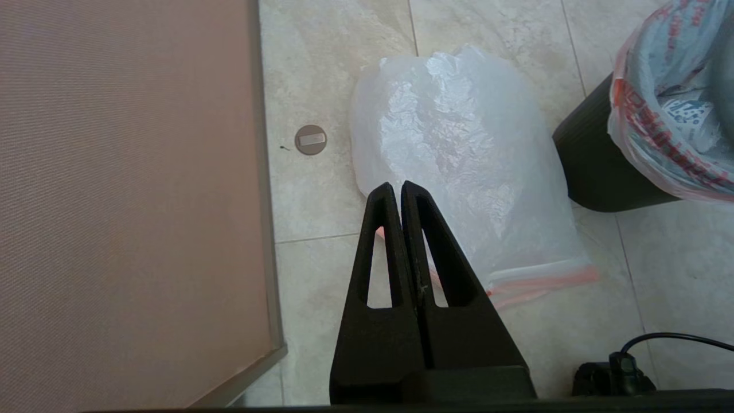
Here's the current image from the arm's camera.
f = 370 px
Question: How long would a straight line from the black bin seen at column 590, row 172 to the spot at pixel column 659, row 31 be? (Unit: cm)
Answer: 21.1 cm.

